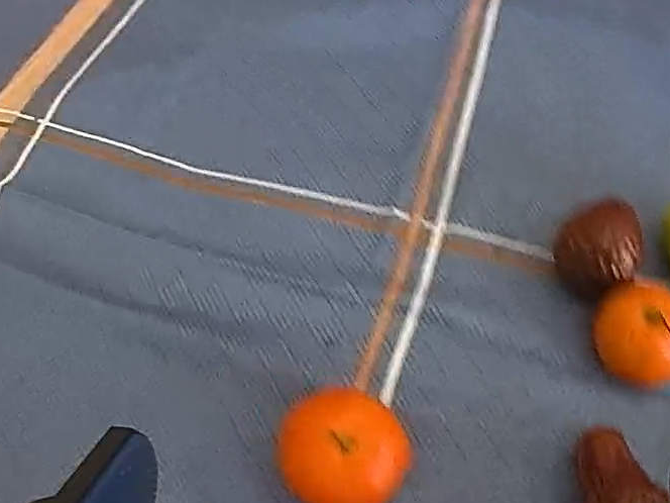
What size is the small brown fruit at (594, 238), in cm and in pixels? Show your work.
Physical size: about 3.1 cm
Edges: (579, 210), (618, 284)
Apparent size = sqrt((618 - 579)^2 + (284 - 210)^2) = 84 px
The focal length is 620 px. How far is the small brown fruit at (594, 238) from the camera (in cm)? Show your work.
Distance from the camera = focal length * physical size / apparent size = 620 * 3.1 / 84 = 22.9 cm
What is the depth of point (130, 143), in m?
0.26
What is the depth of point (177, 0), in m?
0.32
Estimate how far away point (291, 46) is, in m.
0.30
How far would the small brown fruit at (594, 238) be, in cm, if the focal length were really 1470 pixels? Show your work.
Distance from the camera = focal length * physical size / apparent size = 1470 * 3.1 / 84 = 54.2 cm
